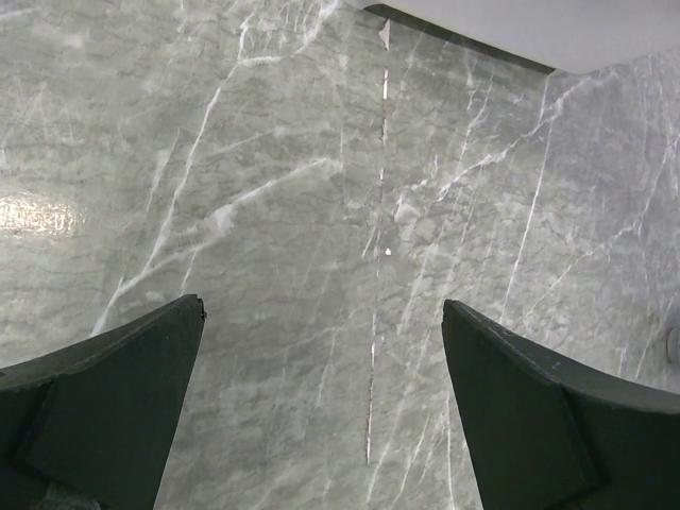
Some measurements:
Which one is deeper in the image, the spot at (368, 182) or the spot at (210, 494)?
the spot at (368, 182)
Please compare the spot at (130, 130) and the spot at (610, 370) and say which is nearer to the camera.
the spot at (130, 130)
Is the distance from the camera to the spot at (409, 472) smaller than the distance from the camera to the spot at (546, 101)? (yes/no)
yes
Depth of the spot at (355, 239) from the viewer? [centimeters] Round it.
around 29 cm
Could you tell me how far apart the spot at (130, 130) and the spot at (368, 182) really are? [centimeters] Round it.
around 15 cm
